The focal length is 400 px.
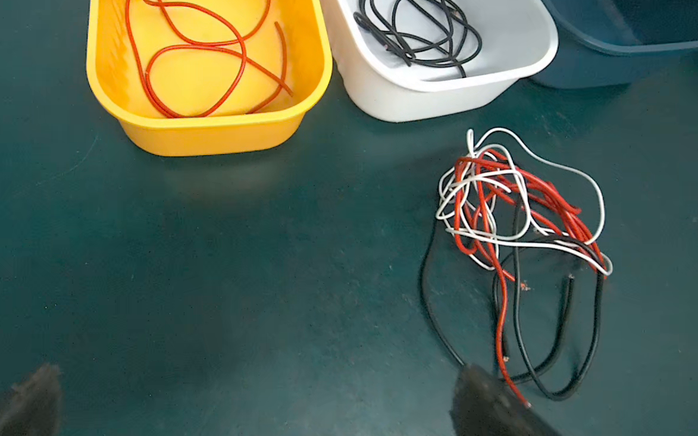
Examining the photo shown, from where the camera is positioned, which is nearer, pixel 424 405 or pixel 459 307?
pixel 424 405

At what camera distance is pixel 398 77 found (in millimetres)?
283

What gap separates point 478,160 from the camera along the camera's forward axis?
0.313 meters

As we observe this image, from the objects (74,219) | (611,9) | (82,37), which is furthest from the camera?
(611,9)

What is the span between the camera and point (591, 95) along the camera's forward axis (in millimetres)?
420

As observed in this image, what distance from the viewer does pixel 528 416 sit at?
9.7cm

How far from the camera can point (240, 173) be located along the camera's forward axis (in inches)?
11.57

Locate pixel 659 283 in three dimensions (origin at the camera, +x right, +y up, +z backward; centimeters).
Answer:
(21.9, -4.0, -36.7)

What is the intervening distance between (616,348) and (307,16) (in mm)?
308

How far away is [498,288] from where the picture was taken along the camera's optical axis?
0.327 meters

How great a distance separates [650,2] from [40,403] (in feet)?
1.804

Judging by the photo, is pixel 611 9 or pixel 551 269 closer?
pixel 551 269

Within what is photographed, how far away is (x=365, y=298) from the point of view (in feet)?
0.963

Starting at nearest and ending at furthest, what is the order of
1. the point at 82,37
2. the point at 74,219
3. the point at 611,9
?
the point at 74,219 < the point at 82,37 < the point at 611,9

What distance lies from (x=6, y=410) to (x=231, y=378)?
7.60 inches

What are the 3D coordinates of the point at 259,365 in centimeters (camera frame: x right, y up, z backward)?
(-5.9, -8.6, -25.9)

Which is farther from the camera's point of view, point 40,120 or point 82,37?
point 82,37

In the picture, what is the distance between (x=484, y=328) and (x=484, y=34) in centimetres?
24.2

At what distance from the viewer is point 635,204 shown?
15.25 inches

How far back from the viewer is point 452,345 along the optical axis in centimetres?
30.2

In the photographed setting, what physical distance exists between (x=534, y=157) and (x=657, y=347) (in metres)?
0.143

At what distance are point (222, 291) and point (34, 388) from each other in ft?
0.629

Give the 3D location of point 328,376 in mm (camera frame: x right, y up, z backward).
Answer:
(-17, -92, -270)
